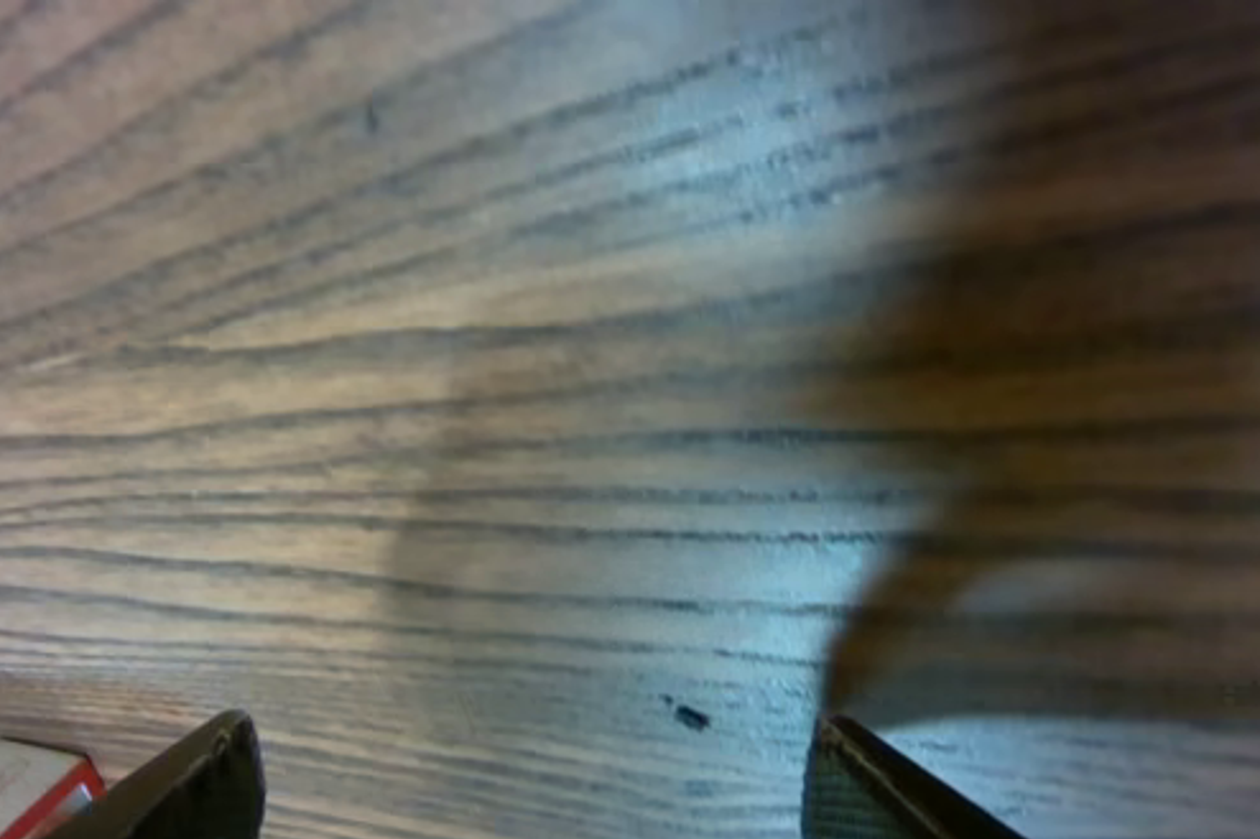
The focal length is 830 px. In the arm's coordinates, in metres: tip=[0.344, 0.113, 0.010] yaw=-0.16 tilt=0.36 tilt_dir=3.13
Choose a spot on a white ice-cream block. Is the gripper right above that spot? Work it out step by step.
White ice-cream block: at (16, 786)
Spot straight below the gripper: (578, 652)
Error right in the image ≈ -0.117 m
Error up in the image ≈ -0.065 m
Image right, in the arm's axes = (cos(yaw), sin(yaw)) = (cos(-0.16), sin(-0.16)) = (0.987, -0.159)
Image up, in the arm's axes = (-sin(yaw), cos(yaw)) = (0.159, 0.987)
Move = error right × image right + error up × image up = -0.117 × (0.987, -0.159) + (-0.065) × (0.159, 0.987) = (-0.126, -0.046) m
Goal = tip + move = (0.344, 0.113) + (-0.126, -0.046) = (0.218, 0.067) m
Distance to move = √((-0.126)² + (-0.046)²) = 0.134 m
Lined up (within 0.02 m)? 0.134 ≥ 0.02, so no
